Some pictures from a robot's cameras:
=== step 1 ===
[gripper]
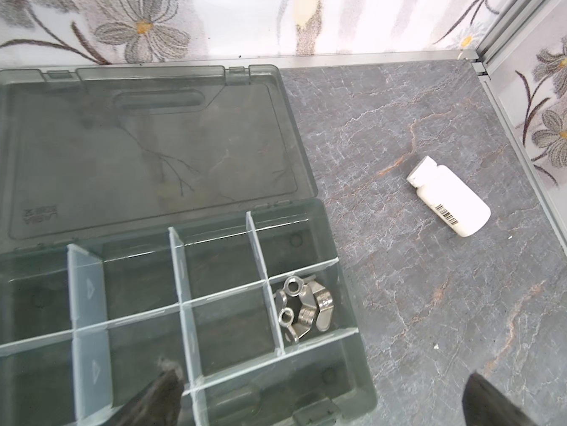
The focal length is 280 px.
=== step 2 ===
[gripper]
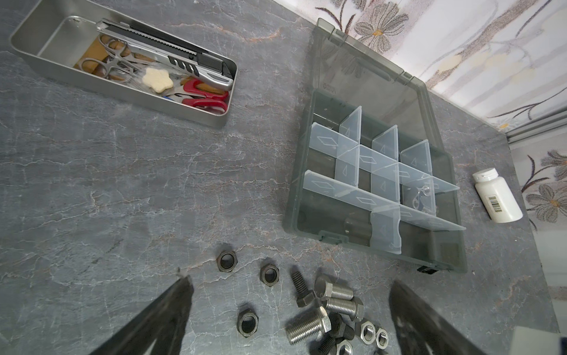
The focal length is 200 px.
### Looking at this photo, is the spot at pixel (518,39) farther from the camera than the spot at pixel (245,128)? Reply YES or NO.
YES.

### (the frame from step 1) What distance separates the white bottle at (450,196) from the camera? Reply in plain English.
About 332 millimetres from the camera.

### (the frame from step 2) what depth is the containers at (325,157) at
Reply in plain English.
Approximately 315 millimetres.

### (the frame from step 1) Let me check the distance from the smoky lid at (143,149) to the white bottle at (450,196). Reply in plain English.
Estimated: 364 millimetres.

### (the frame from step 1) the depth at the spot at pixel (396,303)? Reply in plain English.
Close to 321 millimetres.

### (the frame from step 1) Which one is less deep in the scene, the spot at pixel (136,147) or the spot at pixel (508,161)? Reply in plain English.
The spot at pixel (136,147) is closer.

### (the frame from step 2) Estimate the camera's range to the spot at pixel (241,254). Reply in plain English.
234 millimetres.

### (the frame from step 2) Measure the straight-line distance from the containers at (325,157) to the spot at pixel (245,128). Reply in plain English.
They're about 129 millimetres apart.

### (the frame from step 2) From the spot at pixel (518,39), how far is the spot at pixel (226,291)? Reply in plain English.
Somewhere around 718 millimetres.

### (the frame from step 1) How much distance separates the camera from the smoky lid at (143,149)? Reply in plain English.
About 338 millimetres from the camera.

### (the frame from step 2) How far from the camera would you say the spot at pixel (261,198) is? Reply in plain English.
About 261 millimetres from the camera.

